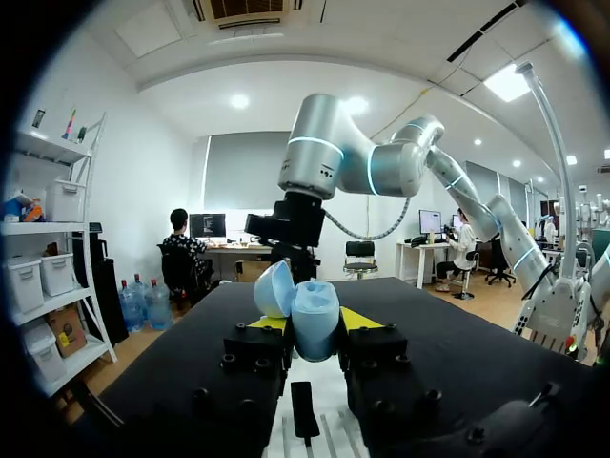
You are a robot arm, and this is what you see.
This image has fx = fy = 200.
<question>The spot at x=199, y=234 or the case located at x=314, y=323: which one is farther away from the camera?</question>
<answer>The spot at x=199, y=234.</answer>
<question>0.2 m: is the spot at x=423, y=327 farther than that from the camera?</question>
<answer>Yes.</answer>
